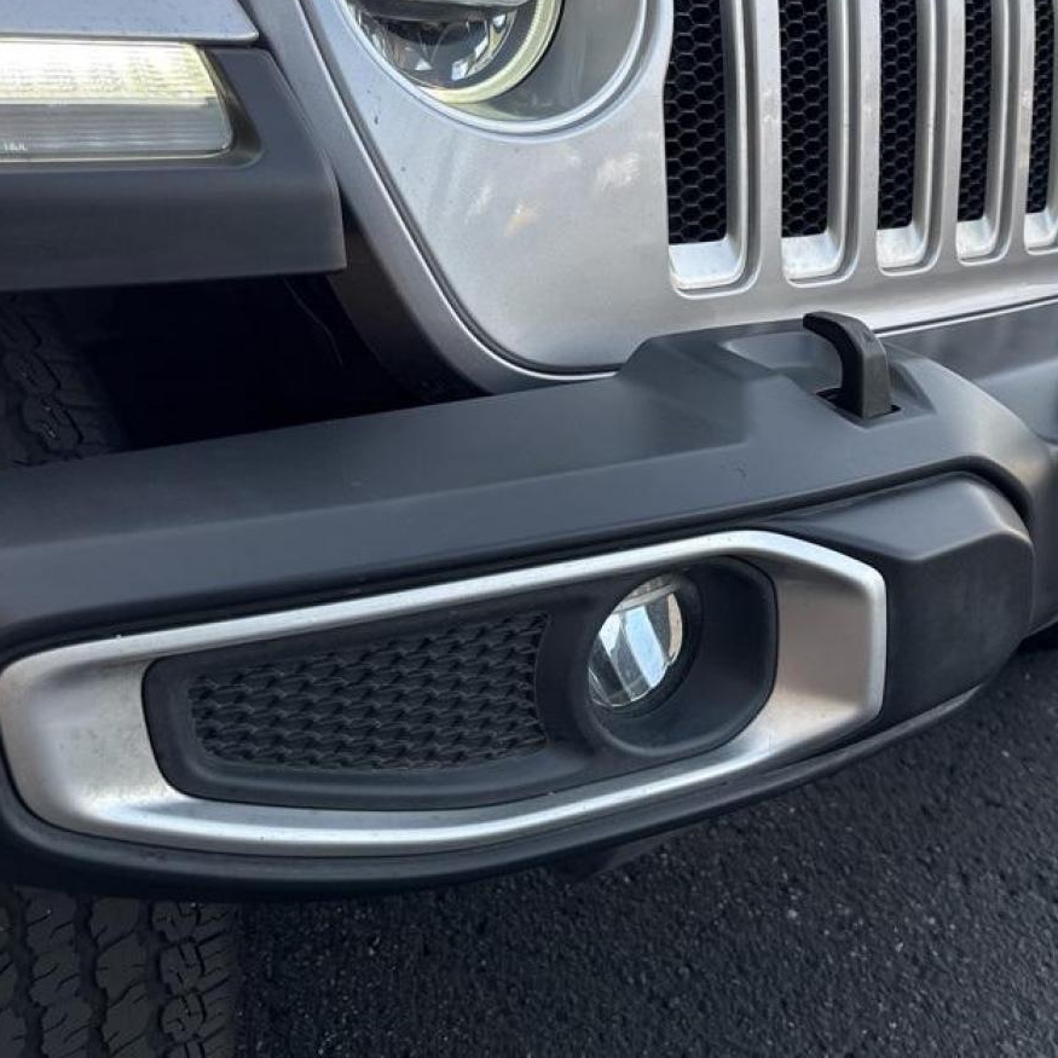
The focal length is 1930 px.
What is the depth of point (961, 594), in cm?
117.6
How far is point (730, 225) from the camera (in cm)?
132.8
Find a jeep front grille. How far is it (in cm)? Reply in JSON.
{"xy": [911, 38], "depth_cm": 146.1}
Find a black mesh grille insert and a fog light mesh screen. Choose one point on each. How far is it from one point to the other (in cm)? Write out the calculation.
Black mesh grille insert: at (688, 44), depth ~ 129.7 cm
Fog light mesh screen: at (380, 700), depth ~ 105.7 cm
Gap across the image ~ 43.6 cm
Depth gap = 129.7 - 105.7 = 24.0 cm
Straight-line distance = sqrt(gap across the image**2 + depth gap**2) = sqrt(43.6**2 + 24.0**2) = 49.8 cm
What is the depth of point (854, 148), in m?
1.374
